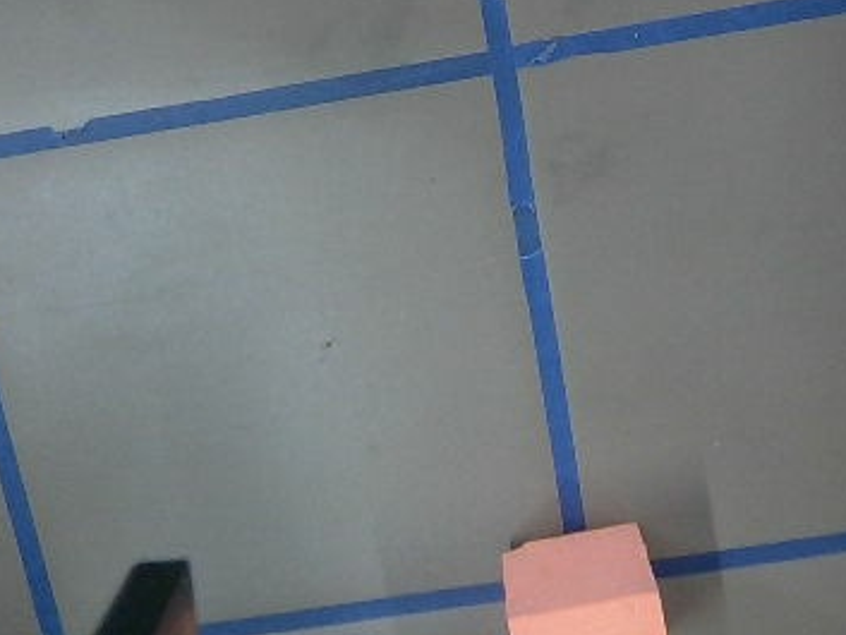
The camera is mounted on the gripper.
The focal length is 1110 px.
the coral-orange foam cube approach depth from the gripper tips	0.260 metres
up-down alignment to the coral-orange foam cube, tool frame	down: 0.139 metres
